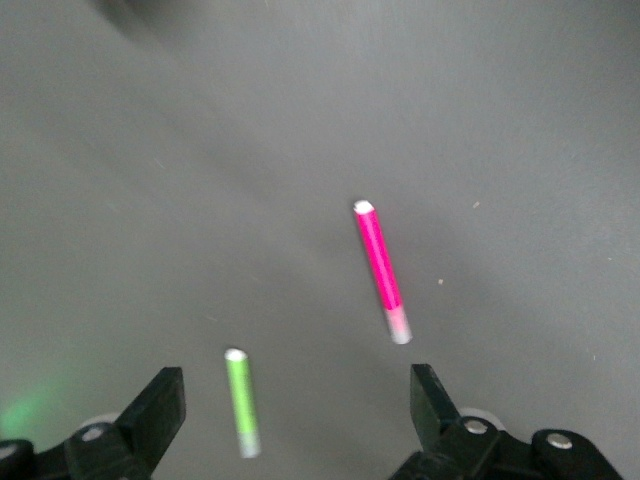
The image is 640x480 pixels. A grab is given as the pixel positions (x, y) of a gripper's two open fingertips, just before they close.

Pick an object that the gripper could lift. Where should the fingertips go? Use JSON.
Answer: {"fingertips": [[363, 276], [405, 266]]}

